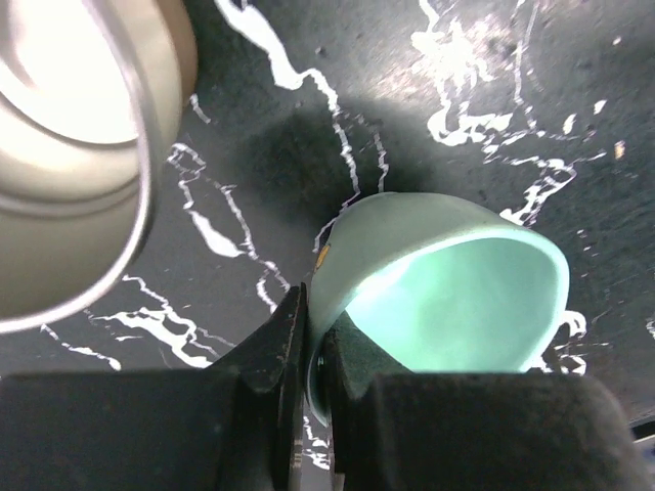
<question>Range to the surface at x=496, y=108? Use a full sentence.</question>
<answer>The distance between the lens and the surface at x=496, y=108 is 5.8 in.</answer>
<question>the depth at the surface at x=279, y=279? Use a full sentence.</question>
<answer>The surface at x=279, y=279 has a depth from the camera of 7.1 in.</answer>
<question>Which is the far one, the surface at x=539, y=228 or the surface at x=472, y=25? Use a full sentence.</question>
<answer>Seen from the camera, of the surface at x=539, y=228 and the surface at x=472, y=25 the further one is the surface at x=539, y=228.</answer>
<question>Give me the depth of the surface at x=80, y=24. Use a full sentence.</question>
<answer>From the viewpoint of this photo, the surface at x=80, y=24 is 4.6 in away.</answer>
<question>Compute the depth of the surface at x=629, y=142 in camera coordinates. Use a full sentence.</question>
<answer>The image puts the surface at x=629, y=142 at a depth of 6.3 in.</answer>
